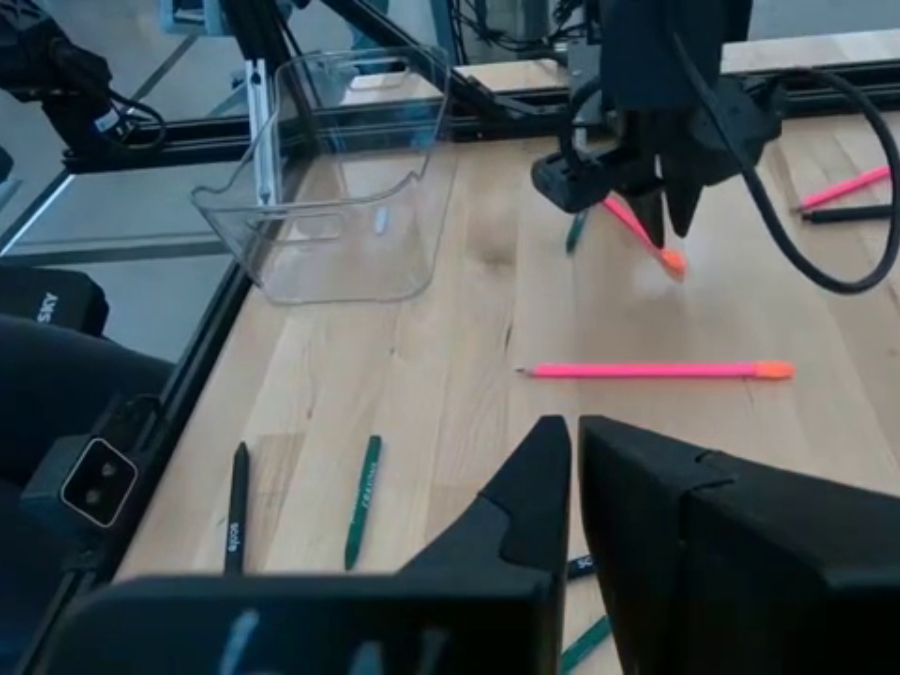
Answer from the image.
**Question:** A crop window is centered on the black pen at (237, 507). To re-center it on the dark green pen at (374, 439), which way should it slide, right or left?
**Answer:** Right.

**Question:** If the black pen at (237, 507) were nudged slightly to the left from the camera's view, would the black pen at (237, 507) and the dark green pen at (374, 439) end up further apart or closer together?
**Answer:** Further apart.

